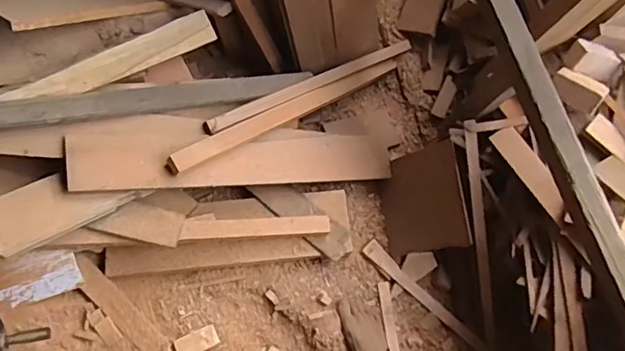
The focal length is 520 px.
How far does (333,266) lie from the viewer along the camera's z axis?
1274mm

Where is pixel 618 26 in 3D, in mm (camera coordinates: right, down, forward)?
(632, -308, 1071)

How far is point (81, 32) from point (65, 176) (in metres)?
0.300

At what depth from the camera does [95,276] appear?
118.8 centimetres

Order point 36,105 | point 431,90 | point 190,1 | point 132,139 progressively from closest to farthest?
point 36,105, point 132,139, point 190,1, point 431,90

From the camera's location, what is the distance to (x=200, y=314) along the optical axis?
4.089 feet

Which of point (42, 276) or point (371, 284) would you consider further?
point (371, 284)

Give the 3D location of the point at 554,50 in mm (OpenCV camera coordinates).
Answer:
(553, -287, 1188)

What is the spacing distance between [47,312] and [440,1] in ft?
4.089

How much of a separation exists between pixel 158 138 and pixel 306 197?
374 millimetres

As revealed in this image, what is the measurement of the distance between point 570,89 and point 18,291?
4.042ft

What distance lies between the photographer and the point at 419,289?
1.299 meters

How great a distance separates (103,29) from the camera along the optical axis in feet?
3.593

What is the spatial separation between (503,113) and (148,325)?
0.933 metres

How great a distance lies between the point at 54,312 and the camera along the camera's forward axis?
3.844 feet

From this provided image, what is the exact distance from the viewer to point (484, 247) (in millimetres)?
1217

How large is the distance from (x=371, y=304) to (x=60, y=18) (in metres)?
0.922

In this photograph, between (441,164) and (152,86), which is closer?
(152,86)

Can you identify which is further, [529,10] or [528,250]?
[529,10]

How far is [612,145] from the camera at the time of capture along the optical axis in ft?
3.492

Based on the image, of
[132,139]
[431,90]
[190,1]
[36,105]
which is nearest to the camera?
[36,105]

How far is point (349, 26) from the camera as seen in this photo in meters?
1.278

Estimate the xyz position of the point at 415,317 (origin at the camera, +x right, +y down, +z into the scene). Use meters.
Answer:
(0.249, 0.344, 1.273)
